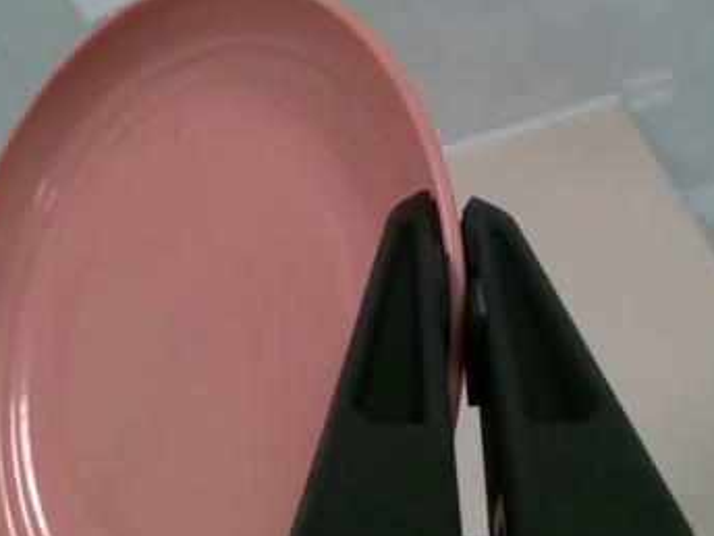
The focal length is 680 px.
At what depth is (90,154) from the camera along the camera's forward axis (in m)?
0.190

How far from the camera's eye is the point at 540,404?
0.272 feet

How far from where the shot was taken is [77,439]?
0.606ft

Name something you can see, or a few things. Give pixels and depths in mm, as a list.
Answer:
- plate (160, 300): 177 mm

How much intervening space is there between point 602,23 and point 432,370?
69.6cm

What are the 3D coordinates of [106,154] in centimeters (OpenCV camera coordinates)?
(-6.8, -3.1, 18.8)

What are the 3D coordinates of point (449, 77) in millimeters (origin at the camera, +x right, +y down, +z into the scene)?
(100, -206, 721)

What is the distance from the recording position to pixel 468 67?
0.713 m

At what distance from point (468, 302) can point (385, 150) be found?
4.6 centimetres

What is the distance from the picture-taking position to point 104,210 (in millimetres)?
188

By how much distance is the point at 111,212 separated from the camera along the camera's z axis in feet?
0.616

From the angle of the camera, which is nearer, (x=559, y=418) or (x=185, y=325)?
(x=559, y=418)

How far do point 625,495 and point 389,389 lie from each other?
0.030m

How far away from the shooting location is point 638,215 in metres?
0.556

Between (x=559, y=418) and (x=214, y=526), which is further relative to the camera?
(x=214, y=526)

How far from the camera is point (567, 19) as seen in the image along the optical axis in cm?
67.7

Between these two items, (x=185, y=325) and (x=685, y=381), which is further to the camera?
(x=685, y=381)

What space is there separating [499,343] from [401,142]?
5.3 centimetres
